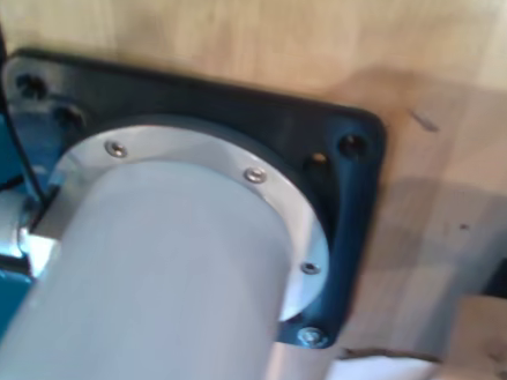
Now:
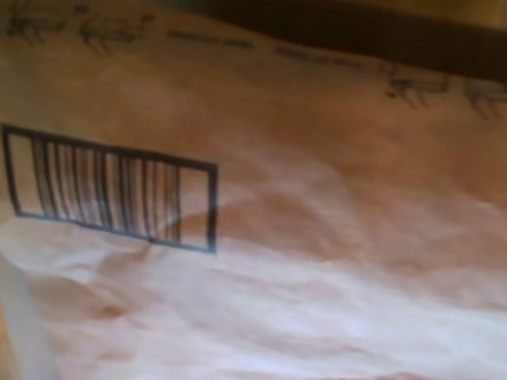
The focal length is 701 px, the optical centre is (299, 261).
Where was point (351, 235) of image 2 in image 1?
out of view
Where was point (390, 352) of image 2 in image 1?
out of view
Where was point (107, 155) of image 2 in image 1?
out of view
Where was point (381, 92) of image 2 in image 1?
out of view
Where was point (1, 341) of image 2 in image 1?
out of view
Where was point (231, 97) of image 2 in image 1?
out of view
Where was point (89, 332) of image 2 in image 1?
out of view
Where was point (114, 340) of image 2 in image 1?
out of view
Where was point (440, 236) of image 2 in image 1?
out of view
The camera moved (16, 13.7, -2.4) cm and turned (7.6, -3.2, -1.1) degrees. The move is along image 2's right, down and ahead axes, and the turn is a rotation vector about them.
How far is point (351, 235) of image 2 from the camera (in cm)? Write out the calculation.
Same point in image 1: out of view, so can't triangulate
Estimated depth ~ 23.8 cm
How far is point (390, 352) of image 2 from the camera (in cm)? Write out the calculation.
Same point in image 1: out of view, so can't triangulate
Estimated depth ~ 30.0 cm
